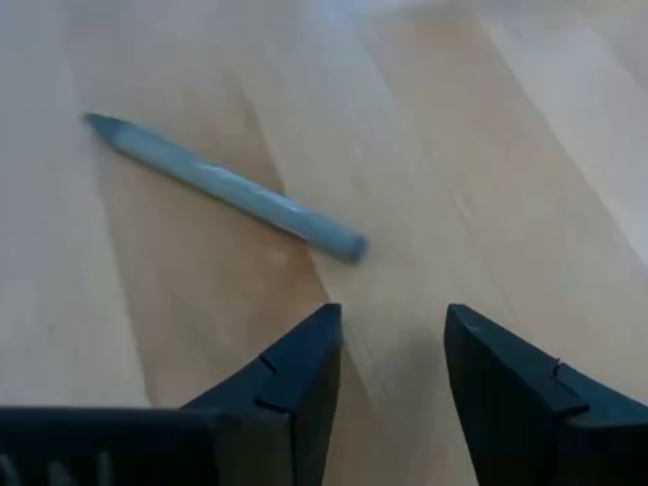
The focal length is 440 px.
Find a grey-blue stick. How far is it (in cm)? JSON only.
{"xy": [336, 238], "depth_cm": 11.8}
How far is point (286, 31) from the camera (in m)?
0.150
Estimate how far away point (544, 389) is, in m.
0.063
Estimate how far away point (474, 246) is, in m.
0.126
